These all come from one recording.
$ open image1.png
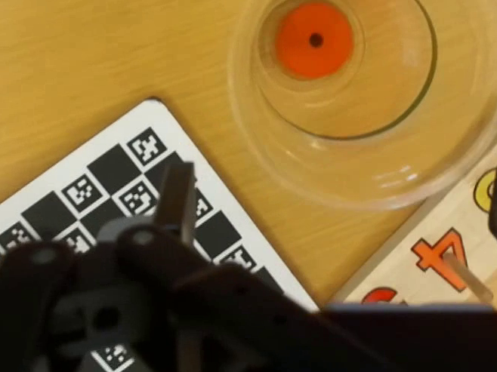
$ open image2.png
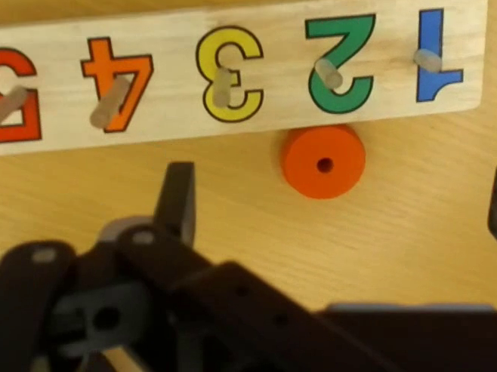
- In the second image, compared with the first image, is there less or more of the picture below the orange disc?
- Less.
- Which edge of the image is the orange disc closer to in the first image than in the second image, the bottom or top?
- Top.
